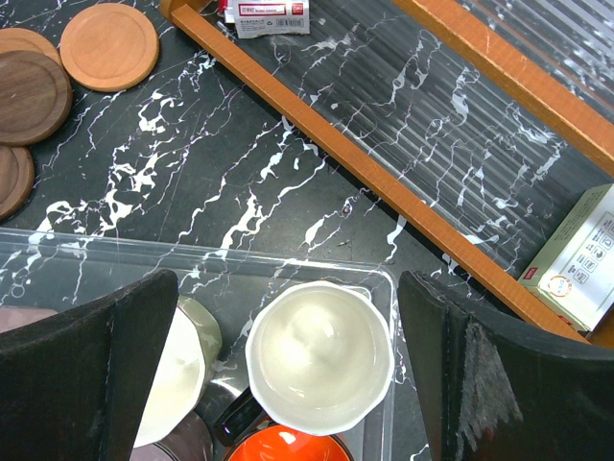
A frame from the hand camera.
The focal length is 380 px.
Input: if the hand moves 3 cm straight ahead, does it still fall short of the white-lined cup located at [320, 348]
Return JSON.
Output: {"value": false}
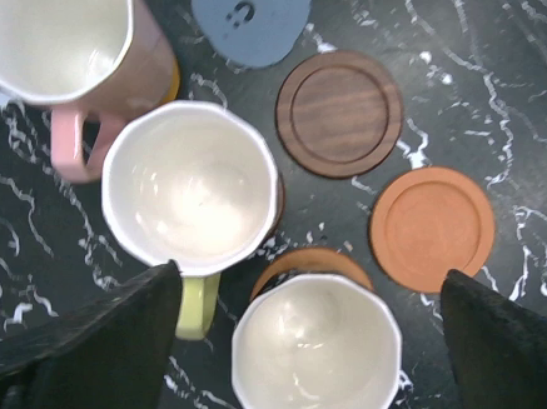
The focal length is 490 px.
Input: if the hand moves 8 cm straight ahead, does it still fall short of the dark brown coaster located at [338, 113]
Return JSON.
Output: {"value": true}
